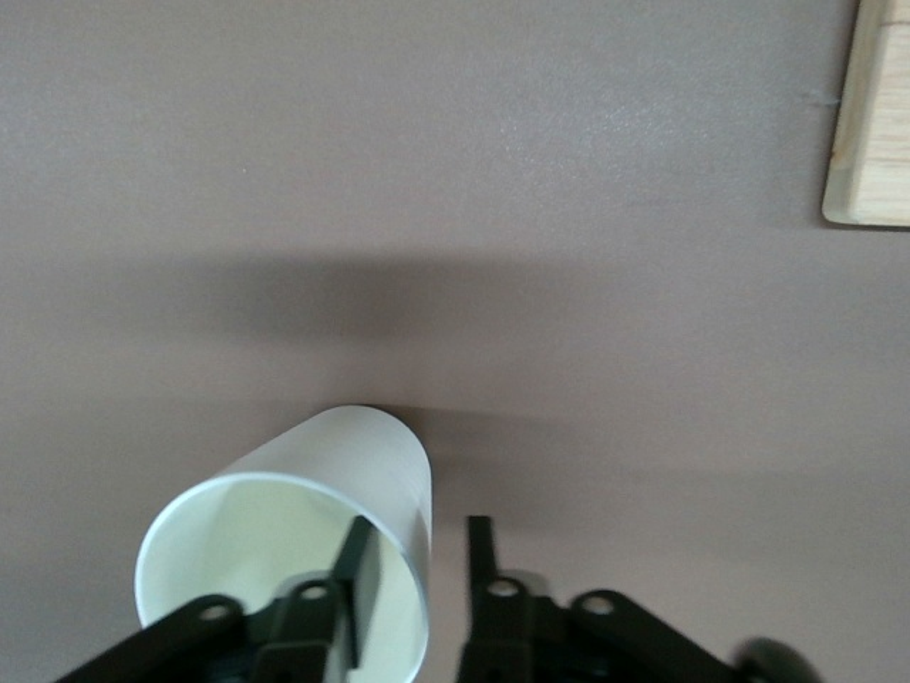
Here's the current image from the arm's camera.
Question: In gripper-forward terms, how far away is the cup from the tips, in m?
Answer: 0.028 meters.

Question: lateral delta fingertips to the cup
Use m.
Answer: Left by 0.056 meters.

